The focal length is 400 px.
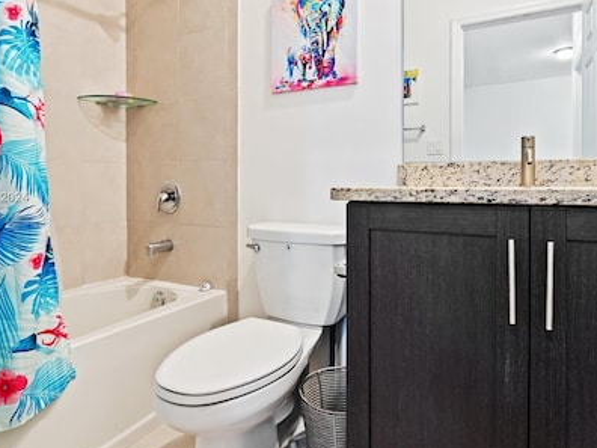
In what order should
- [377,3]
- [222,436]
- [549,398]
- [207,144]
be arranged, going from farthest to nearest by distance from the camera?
[207,144], [377,3], [222,436], [549,398]

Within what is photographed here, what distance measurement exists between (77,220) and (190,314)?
76 centimetres

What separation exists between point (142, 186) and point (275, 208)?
0.80 metres

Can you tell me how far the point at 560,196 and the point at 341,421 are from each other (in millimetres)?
942

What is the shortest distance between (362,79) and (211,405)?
1199 mm

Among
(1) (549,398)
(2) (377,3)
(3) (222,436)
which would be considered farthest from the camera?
(2) (377,3)

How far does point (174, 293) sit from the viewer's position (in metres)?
1.92

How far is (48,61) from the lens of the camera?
1.81 meters

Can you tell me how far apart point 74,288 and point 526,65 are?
2093 millimetres

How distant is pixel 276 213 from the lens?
1.76 metres

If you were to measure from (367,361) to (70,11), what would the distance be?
2.01m

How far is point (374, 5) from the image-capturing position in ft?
4.81

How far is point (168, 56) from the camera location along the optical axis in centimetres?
198

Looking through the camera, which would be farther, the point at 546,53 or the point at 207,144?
the point at 207,144

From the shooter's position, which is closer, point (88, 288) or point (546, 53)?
point (546, 53)

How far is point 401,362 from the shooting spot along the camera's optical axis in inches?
34.4

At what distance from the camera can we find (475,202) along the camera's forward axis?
0.77 m

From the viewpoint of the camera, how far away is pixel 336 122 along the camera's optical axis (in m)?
1.59

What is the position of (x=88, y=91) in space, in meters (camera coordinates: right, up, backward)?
(-1.02, 0.65, -1.98)

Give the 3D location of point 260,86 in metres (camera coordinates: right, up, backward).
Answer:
(-0.17, 0.61, -1.76)

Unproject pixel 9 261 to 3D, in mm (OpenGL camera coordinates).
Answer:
(-818, -103, -1203)

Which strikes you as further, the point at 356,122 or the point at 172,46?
the point at 172,46

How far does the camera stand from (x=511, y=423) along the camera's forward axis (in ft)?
2.51
